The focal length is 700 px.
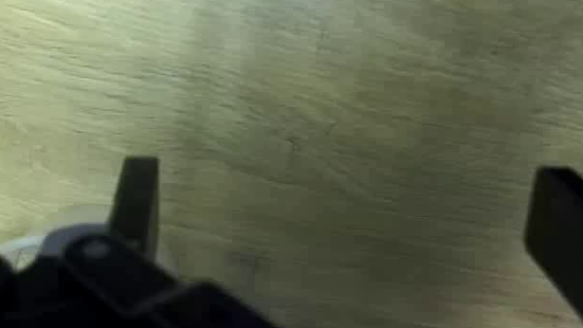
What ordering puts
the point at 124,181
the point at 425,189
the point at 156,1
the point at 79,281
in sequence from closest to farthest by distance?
the point at 79,281
the point at 124,181
the point at 156,1
the point at 425,189

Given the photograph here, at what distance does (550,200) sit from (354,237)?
19.9 centimetres

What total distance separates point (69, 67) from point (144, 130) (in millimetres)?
47

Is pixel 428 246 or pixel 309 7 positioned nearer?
pixel 309 7

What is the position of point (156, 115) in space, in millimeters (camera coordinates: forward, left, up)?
(329, 65, 23)

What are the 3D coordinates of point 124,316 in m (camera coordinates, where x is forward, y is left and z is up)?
(0.096, 0.023, -0.021)

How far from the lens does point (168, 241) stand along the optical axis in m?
0.35

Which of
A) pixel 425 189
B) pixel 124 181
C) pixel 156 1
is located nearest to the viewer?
pixel 124 181

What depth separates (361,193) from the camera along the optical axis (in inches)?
13.76

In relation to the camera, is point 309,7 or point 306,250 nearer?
point 309,7

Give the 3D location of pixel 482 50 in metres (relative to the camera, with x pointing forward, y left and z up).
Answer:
(0.334, -0.087, 0.053)

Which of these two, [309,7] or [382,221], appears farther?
[382,221]

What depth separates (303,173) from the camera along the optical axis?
0.34 m

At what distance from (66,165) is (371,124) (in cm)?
14.9

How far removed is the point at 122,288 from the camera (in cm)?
10.3

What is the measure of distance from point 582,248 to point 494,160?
8.19 inches

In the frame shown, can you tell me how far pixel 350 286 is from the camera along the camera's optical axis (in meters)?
0.36

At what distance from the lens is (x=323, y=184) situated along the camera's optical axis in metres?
0.35

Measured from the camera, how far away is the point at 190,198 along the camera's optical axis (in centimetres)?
34.2

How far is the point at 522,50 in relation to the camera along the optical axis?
0.34m

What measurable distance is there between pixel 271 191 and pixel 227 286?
0.06 meters

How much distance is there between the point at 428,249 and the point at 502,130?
6.8cm

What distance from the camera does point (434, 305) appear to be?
369mm
